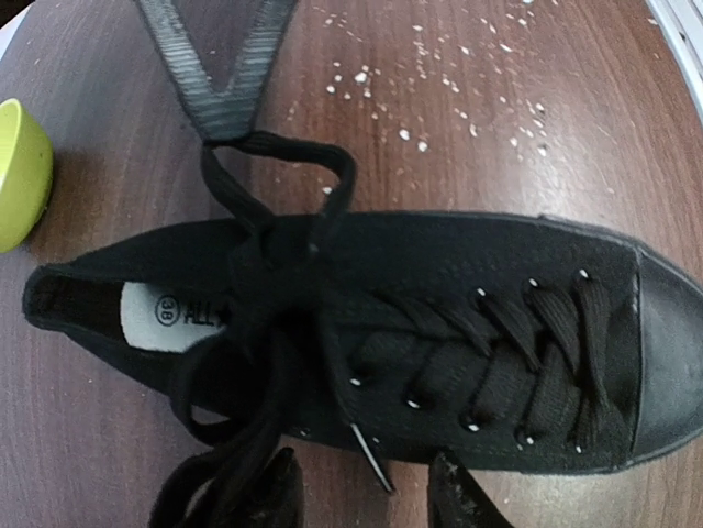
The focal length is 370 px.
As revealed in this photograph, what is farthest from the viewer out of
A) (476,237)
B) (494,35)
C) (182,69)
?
(494,35)

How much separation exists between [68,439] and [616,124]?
348 millimetres

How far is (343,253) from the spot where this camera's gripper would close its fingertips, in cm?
6.2

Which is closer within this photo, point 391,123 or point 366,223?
point 366,223

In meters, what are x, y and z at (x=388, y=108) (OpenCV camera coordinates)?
(0.012, -0.076, 0.158)

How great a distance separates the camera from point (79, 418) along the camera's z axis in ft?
0.534

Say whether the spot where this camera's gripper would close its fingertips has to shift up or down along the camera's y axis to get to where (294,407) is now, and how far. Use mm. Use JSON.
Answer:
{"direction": "up", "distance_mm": 17}

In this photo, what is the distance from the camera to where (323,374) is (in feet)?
0.302

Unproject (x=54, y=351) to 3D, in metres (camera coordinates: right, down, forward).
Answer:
(-0.192, 0.048, 0.173)

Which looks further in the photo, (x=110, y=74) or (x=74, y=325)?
(x=110, y=74)

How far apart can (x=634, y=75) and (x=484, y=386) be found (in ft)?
0.603

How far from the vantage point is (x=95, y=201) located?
183 mm

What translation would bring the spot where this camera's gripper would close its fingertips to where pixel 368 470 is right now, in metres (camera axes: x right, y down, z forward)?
(0.002, 0.025, 0.041)

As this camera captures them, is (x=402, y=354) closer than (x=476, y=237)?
Yes

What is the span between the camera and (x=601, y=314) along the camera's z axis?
0.088m

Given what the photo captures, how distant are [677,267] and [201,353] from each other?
187mm

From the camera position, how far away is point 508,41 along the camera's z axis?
6.05 inches

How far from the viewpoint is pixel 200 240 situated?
4.53 inches

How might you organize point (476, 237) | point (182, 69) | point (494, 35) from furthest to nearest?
point (494, 35), point (476, 237), point (182, 69)

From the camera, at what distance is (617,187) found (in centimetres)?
13.4

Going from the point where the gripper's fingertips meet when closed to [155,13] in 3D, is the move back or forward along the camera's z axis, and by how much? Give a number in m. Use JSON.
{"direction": "back", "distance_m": 0.020}

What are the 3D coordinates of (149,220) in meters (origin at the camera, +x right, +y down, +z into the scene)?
(-0.111, -0.029, 0.171)

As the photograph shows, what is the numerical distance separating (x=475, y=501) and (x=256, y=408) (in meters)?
0.061

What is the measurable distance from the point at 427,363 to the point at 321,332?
0.027 metres

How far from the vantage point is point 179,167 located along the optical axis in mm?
173

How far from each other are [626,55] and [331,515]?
27.2 centimetres

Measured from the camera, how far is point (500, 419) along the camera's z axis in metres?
0.085
